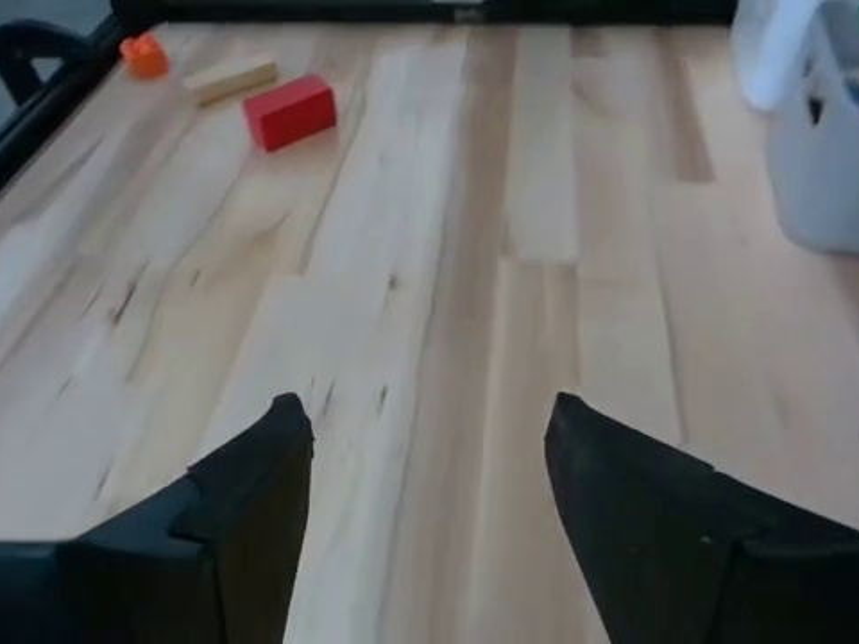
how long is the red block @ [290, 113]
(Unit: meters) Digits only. 0.065
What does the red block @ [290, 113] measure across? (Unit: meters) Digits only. 0.037
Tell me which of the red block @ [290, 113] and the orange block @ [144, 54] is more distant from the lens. orange block
